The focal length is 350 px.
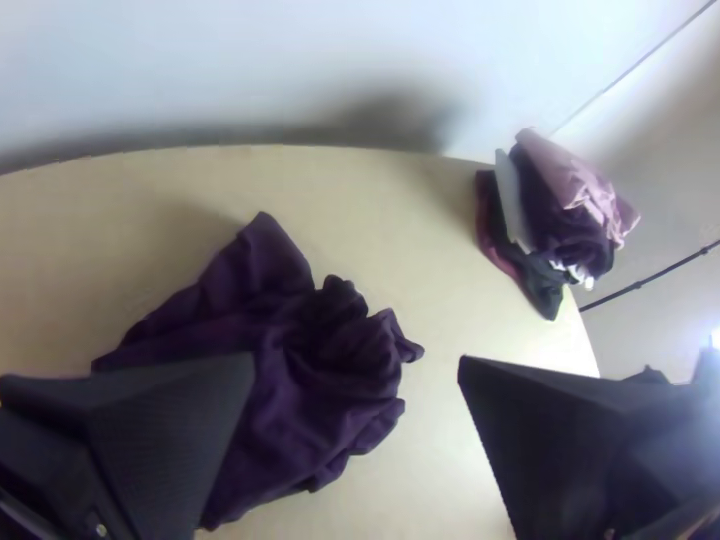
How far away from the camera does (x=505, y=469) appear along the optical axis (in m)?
0.08

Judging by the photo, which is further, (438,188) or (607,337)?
(607,337)

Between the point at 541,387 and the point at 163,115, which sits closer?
the point at 541,387

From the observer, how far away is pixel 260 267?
31.1cm

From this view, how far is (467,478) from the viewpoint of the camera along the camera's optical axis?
1.184ft

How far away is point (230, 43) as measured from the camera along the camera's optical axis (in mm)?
364

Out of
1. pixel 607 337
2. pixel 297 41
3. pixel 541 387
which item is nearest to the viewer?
pixel 541 387

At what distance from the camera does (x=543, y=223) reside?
480mm

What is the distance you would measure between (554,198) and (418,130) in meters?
0.36

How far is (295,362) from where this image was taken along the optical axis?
282 mm

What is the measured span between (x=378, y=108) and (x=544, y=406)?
64.3 centimetres

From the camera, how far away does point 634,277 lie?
1023mm

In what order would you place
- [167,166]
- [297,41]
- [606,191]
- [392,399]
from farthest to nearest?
1. [606,191]
2. [297,41]
3. [167,166]
4. [392,399]

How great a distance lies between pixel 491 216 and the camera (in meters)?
0.56

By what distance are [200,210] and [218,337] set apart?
0.16 meters

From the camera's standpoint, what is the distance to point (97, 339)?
245 millimetres

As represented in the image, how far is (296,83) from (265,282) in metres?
0.35

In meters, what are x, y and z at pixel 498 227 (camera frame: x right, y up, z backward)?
(0.231, 0.071, -0.541)

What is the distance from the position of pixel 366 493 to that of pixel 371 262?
27.1 cm

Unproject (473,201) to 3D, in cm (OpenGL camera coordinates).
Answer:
(20.8, 12.6, -60.2)

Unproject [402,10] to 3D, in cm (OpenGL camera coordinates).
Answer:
(6.3, 38.0, -39.8)

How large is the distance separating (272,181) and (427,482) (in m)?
0.41

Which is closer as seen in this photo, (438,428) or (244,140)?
(438,428)
